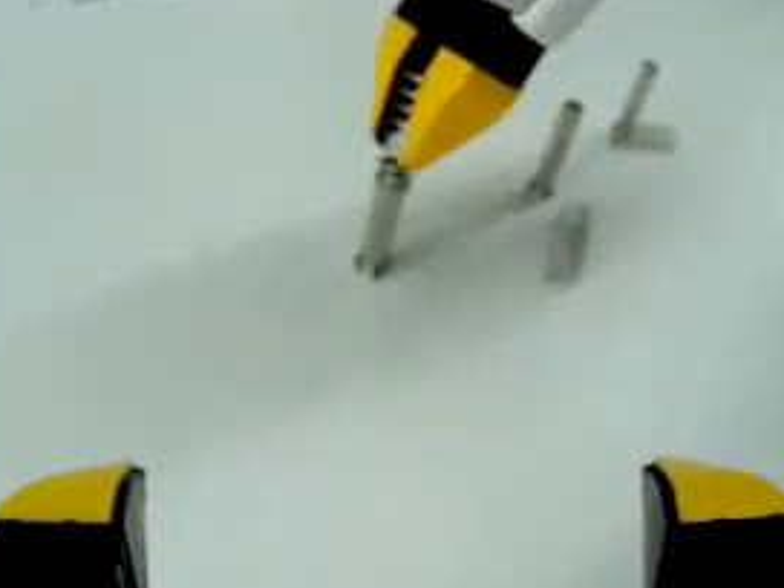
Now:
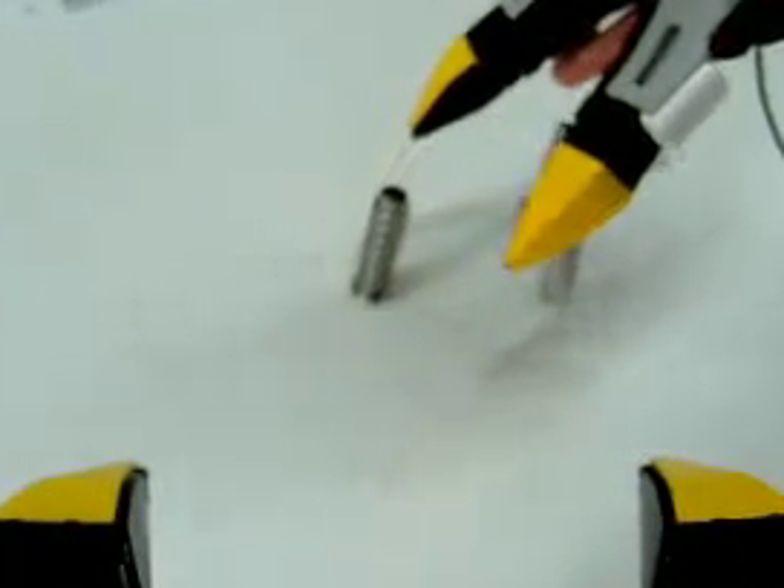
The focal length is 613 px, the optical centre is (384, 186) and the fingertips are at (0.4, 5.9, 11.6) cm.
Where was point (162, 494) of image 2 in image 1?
[160, 490]
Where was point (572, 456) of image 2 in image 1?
[578, 440]
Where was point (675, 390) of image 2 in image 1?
[682, 378]
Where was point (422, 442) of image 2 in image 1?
[425, 422]
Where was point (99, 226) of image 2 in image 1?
[103, 209]
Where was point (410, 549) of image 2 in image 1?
[414, 531]
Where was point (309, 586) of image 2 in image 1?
[312, 571]
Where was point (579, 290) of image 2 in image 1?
[585, 273]
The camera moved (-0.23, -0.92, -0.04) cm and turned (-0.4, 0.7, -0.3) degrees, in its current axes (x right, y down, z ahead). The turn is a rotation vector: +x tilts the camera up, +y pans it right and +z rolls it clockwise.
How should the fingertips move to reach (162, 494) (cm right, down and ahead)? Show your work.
Match in image 1: (160, 490)
Lens distortion: too large to triangulate
Estimated depth ≈ 18.1 cm
Right of the camera ≈ -7.6 cm
Down from the camera ≈ 10.6 cm
From the fingertips = (right, down, depth) - fingertips = (-7.6, 10.6, 18.1) - (0.4, 5.9, 11.6) = (-8.0, 4.7, 6.5) cm
Between the fingers? no
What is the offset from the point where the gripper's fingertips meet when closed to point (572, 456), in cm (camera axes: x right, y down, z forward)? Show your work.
Match in image 1: (578, 440)
Lens distortion: too large to triangulate
Estimated depth ≈ 22.2 cm
Right of the camera ≈ 7.6 cm
Down from the camera ≈ 10.9 cm
From the fingertips = (right, down, depth) - fingertips = (7.6, 10.9, 22.2) - (0.4, 5.9, 11.6) = (7.2, 5.0, 10.6) cm
Between the fingers? no
